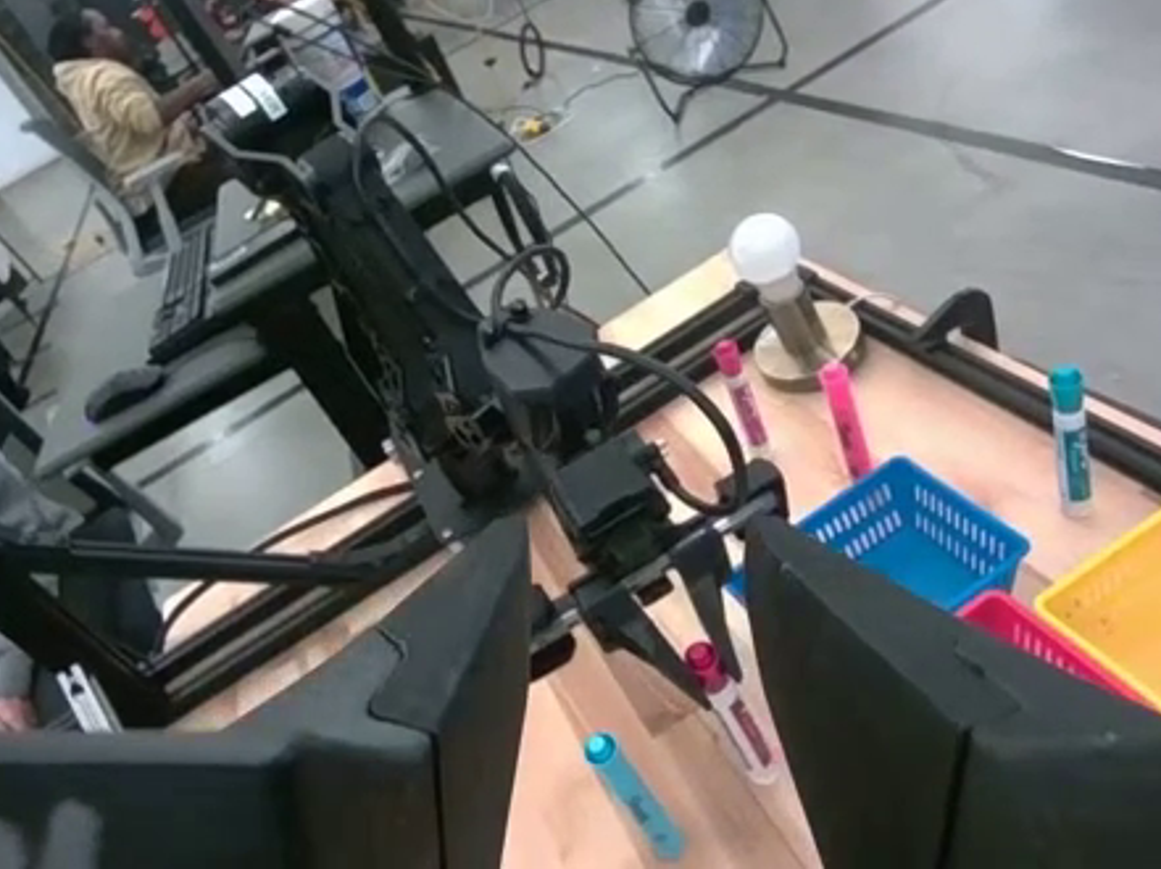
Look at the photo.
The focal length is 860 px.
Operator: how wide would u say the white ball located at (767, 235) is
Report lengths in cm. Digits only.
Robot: 5.4
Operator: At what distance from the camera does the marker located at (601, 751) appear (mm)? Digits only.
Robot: 436
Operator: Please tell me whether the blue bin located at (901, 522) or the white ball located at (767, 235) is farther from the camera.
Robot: white ball
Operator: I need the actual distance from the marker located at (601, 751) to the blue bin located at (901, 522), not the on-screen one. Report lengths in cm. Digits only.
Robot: 28.5
